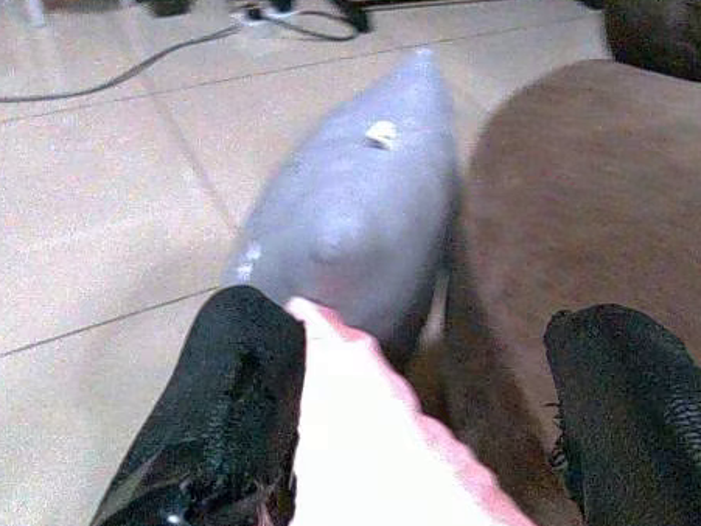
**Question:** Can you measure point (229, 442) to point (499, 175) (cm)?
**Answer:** 34.5 cm

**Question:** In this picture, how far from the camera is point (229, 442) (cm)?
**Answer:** 6.4 cm

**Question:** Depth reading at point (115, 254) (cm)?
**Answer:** 88.0 cm

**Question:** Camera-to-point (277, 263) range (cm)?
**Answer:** 35.8 cm

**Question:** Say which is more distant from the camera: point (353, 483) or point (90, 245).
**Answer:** point (90, 245)

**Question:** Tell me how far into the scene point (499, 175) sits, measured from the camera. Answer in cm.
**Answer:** 38.5 cm

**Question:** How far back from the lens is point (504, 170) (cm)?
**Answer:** 38.6 cm

